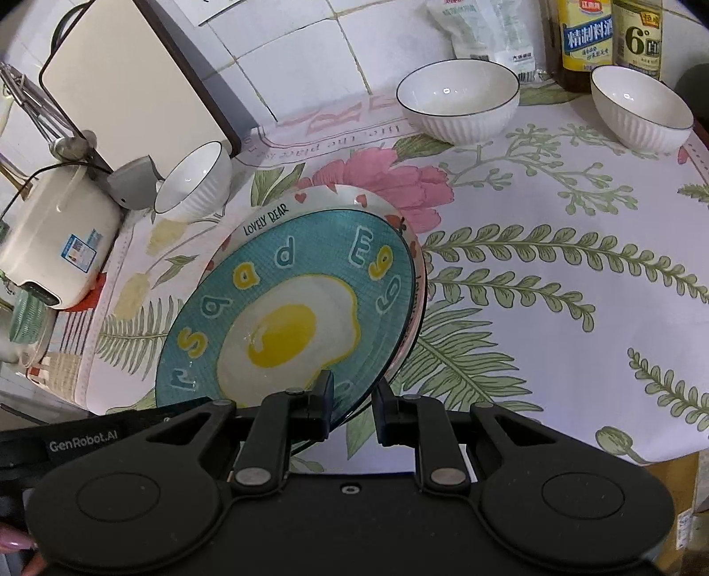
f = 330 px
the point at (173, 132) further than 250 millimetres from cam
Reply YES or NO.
YES.
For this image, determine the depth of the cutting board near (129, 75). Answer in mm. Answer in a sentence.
Seen from the camera, the cutting board near (129, 75) lies at a depth of 300 millimetres.
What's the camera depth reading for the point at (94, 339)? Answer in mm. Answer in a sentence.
The depth of the point at (94, 339) is 411 millimetres.
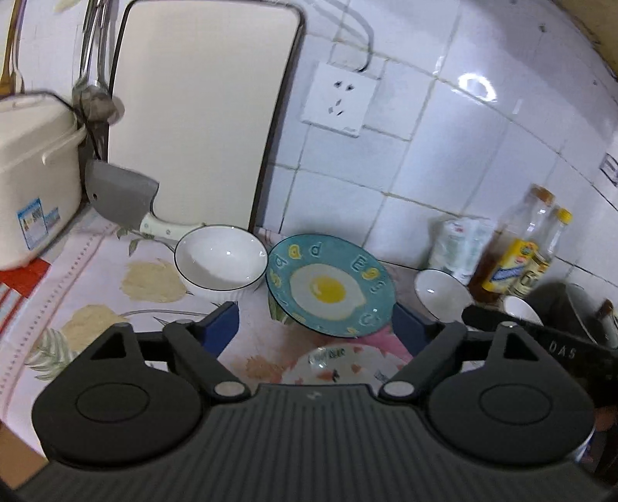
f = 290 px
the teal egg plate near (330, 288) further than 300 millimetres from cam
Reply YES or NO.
YES.
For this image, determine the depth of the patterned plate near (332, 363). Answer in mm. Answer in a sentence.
Seen from the camera, the patterned plate near (332, 363) lies at a depth of 300 millimetres.
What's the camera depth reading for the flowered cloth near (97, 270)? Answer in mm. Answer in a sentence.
The depth of the flowered cloth near (97, 270) is 319 millimetres.
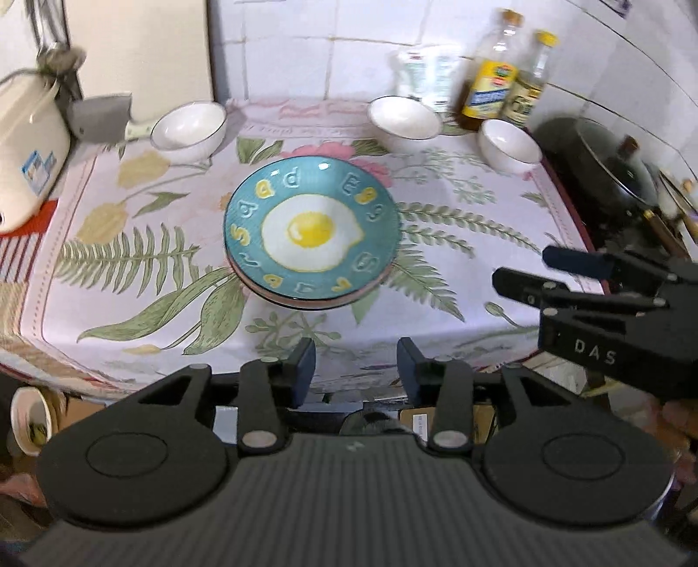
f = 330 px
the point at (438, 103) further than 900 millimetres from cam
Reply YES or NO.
NO.
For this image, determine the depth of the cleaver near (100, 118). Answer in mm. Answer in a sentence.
Seen from the camera, the cleaver near (100, 118) lies at a depth of 408 millimetres.
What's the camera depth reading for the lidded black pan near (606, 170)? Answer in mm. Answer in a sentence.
The depth of the lidded black pan near (606, 170) is 439 millimetres.
